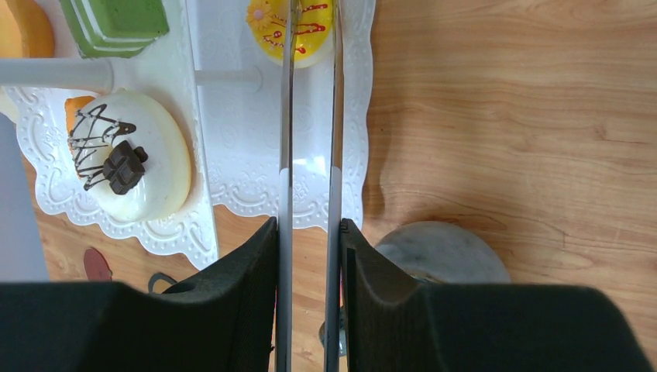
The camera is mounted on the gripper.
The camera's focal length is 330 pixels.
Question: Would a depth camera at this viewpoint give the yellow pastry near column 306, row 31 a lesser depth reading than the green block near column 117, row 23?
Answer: No

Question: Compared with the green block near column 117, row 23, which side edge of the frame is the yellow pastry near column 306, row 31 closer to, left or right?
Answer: Right

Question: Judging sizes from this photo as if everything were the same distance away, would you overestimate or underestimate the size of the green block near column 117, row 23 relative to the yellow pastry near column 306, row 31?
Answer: Overestimate

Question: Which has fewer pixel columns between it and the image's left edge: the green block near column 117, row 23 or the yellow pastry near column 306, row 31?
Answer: The green block

